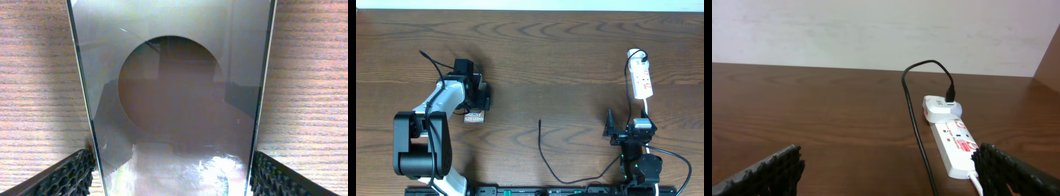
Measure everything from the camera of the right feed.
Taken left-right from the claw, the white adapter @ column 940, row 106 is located 0.107 m to the right.
